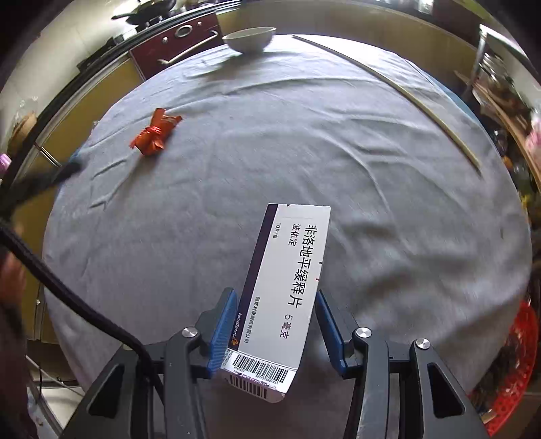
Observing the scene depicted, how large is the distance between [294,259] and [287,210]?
3.5cm

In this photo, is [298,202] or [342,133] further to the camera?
[342,133]

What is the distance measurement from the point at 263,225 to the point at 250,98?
8.08 inches

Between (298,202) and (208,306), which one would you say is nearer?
(208,306)

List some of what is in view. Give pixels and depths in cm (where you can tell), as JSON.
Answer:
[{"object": "white medicine box", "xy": [287, 280], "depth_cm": 11.2}, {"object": "red basket", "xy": [507, 368]}, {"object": "crumpled red-orange wrapper", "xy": [154, 133], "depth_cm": 20.7}, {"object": "grey-clothed round table", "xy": [338, 152], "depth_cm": 17.6}]

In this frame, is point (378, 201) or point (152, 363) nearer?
point (152, 363)

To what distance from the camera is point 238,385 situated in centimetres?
9.0

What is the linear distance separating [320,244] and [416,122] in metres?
0.223

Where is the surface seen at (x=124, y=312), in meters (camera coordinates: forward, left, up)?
(0.147, 0.137, -0.069)

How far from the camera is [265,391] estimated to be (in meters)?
0.083

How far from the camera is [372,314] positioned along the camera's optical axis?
0.123m

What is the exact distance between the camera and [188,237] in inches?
6.46

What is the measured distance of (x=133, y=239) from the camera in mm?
174

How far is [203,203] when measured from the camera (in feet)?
0.572

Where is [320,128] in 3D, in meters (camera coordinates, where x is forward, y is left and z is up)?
(0.191, -0.049, 0.115)

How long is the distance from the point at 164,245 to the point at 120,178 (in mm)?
150

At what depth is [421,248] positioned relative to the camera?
0.133m

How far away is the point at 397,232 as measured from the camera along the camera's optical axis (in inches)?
5.53
